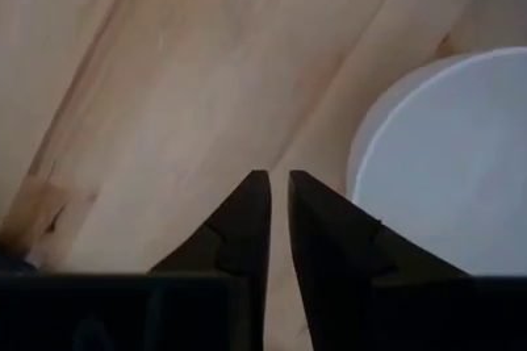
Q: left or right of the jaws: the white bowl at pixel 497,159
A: Right.
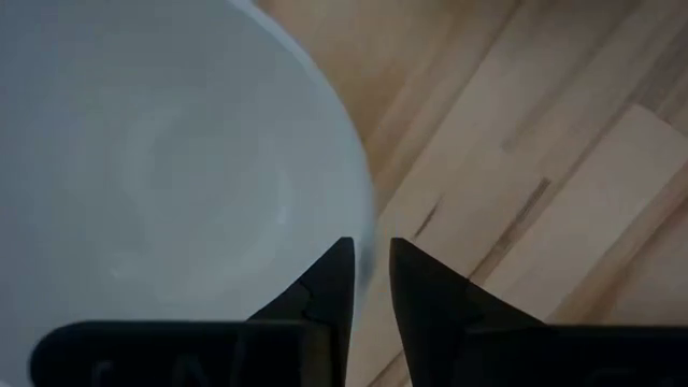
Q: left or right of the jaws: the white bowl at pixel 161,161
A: Left.
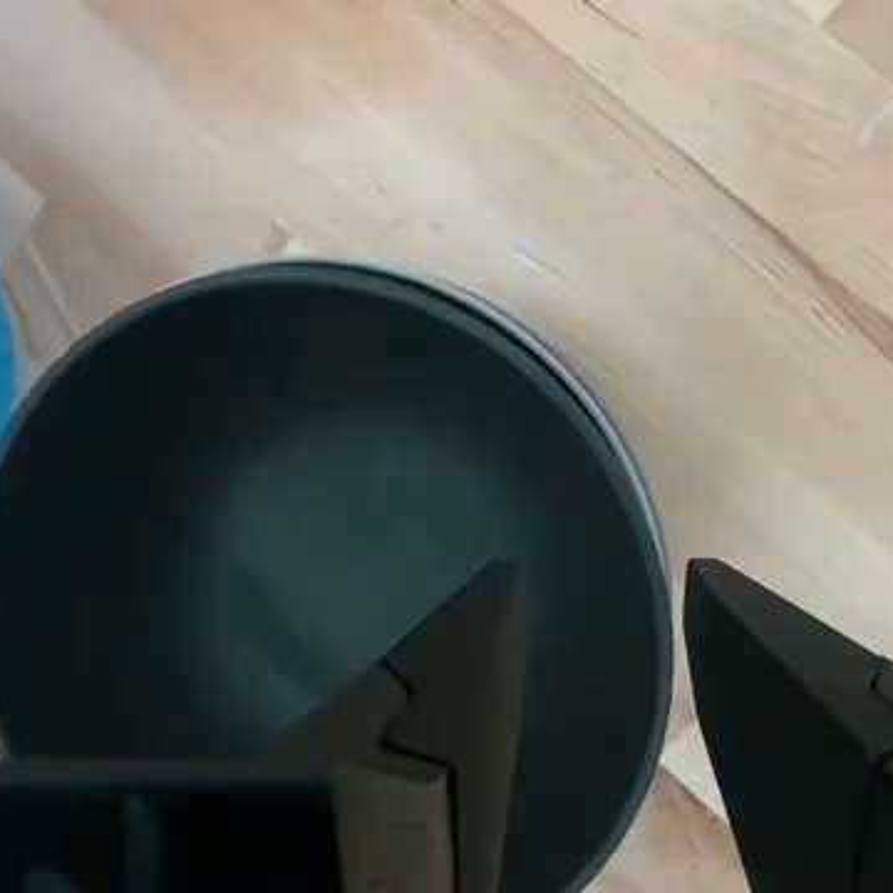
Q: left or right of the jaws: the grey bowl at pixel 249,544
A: Left.
